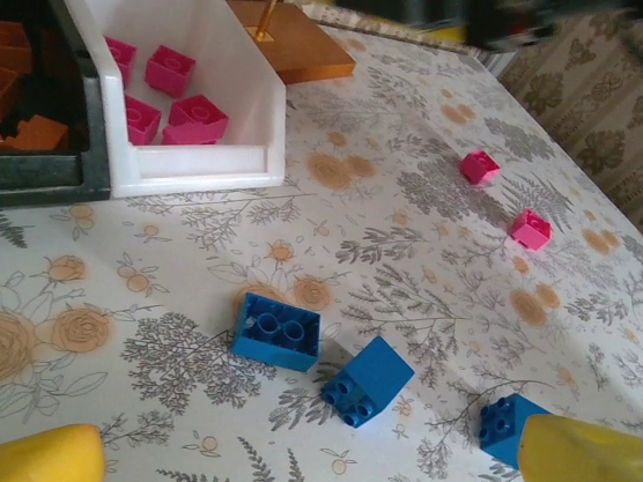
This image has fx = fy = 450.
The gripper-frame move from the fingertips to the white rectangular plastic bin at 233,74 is 6 centimeters left, 6 centimeters up and 30 centimeters forward.
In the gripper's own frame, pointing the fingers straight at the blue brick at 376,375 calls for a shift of 4 centimeters right and 9 centimeters down.
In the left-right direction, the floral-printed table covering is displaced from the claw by 12 centimeters left.
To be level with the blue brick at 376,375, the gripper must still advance 14 centimeters.
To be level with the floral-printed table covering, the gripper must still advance 14 centimeters.
